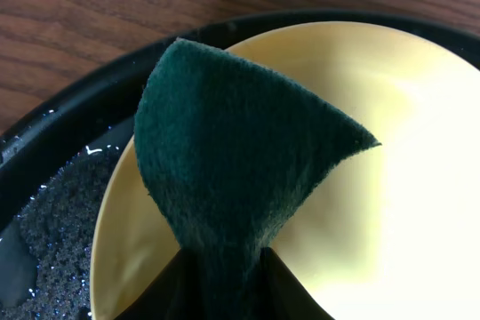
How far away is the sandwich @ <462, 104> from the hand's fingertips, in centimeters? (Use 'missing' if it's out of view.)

missing

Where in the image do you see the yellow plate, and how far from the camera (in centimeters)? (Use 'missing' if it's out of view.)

<402, 178>, 12.8 centimeters

